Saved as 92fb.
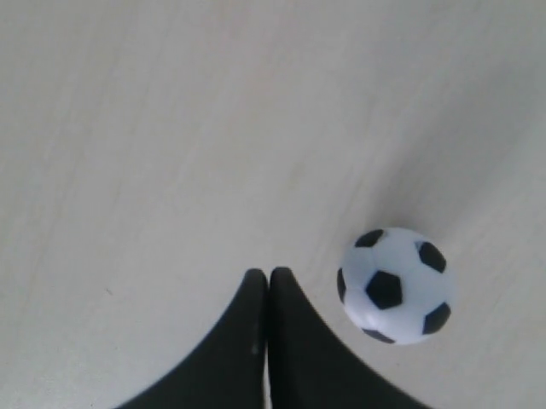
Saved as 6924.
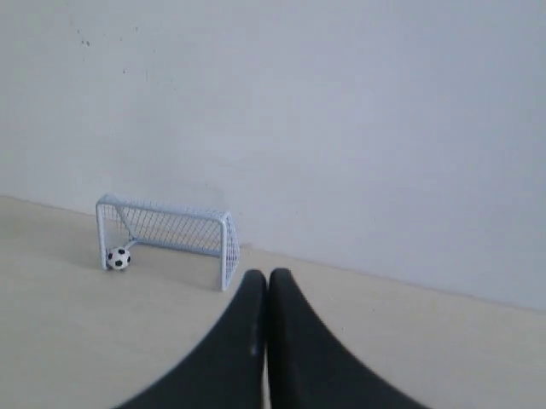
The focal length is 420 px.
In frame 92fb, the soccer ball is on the right.
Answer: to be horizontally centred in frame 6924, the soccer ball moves right.
